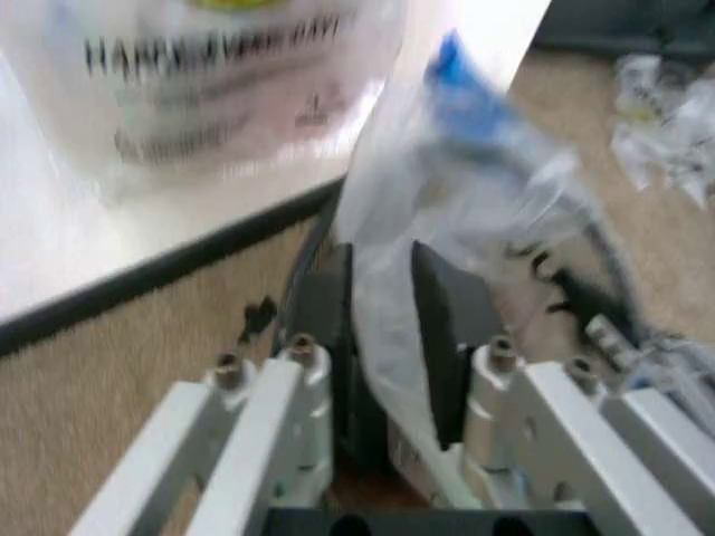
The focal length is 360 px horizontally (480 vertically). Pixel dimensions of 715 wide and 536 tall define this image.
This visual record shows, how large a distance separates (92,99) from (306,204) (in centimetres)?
33.9

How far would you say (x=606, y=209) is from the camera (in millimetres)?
754

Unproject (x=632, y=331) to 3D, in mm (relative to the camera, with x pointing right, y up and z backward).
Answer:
(175, -29, -228)

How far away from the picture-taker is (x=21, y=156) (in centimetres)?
32.2

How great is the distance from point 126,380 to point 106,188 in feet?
0.767

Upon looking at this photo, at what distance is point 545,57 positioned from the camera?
92.8 cm

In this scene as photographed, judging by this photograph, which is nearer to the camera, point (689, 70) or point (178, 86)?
point (178, 86)

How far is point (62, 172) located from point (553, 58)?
1042 millimetres

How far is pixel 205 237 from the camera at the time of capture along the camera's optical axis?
52.1 centimetres

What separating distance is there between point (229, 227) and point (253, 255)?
0.061m

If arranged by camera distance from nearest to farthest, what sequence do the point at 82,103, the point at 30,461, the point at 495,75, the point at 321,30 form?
the point at 82,103 < the point at 321,30 < the point at 30,461 < the point at 495,75

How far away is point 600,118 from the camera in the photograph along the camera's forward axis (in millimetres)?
866

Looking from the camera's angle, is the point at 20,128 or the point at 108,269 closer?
the point at 20,128

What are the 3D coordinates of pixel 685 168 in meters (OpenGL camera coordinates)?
(0.726, 0.168, -0.799)

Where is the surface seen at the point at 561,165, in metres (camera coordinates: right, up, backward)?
(0.130, 0.049, -0.229)

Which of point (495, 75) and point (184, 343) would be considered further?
point (495, 75)

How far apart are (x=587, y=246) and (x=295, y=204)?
0.432 m

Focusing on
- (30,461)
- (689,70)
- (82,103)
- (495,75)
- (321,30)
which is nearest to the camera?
(82,103)

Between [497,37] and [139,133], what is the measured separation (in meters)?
0.527

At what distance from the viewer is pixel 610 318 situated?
238 mm

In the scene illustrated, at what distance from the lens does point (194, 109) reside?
0.327m

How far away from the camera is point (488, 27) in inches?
21.58

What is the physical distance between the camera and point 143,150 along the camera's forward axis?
326 millimetres
